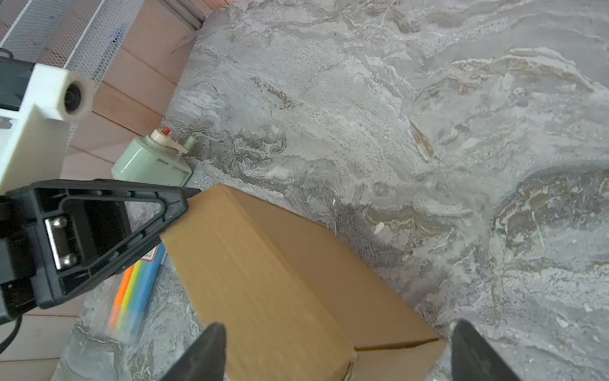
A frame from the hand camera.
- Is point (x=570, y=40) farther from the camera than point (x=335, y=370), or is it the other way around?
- point (x=570, y=40)
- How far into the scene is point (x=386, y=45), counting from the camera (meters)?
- about 0.393 m
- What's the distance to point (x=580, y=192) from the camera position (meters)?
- about 0.240 m
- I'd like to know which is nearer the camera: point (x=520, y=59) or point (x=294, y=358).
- point (x=294, y=358)
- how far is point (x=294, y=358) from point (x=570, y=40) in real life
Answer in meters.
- about 0.340 m
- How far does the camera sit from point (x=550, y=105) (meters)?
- about 0.267 m
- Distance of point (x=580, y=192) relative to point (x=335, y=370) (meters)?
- about 0.233 m
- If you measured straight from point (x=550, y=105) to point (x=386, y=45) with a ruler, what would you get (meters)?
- about 0.199 m
